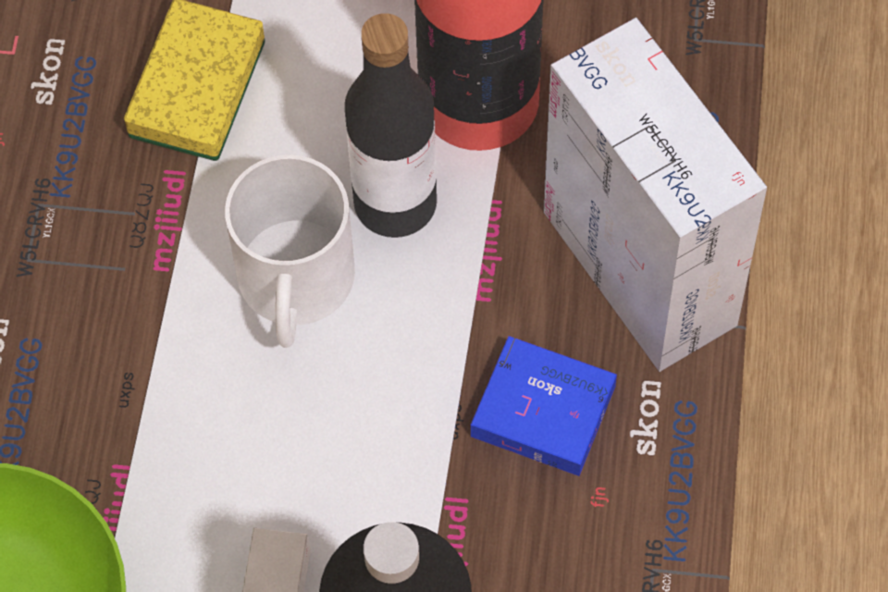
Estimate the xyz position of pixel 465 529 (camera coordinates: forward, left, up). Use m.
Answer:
(1.760, -0.015, -0.158)

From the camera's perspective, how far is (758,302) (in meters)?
2.56

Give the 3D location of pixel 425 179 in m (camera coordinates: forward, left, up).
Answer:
(1.796, 0.012, 0.080)

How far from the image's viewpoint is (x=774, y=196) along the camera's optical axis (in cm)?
260.7

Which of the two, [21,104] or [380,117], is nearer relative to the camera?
[380,117]

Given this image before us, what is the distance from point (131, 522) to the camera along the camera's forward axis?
1.76m

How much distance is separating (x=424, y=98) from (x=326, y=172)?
9.3 cm

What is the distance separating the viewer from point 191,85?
6.154ft

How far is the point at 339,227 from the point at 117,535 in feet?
0.87

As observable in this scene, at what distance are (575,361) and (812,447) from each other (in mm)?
759

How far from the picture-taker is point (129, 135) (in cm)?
188.6

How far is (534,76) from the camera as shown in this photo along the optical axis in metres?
1.83

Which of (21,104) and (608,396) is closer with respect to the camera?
(608,396)

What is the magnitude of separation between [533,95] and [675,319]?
217 mm

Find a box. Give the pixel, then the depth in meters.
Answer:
[543,405], 1.773 meters

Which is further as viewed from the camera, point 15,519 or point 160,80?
point 160,80

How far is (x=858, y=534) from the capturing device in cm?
245.3

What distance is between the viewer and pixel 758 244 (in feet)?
8.48

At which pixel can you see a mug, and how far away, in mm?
(290,228), 1852 mm
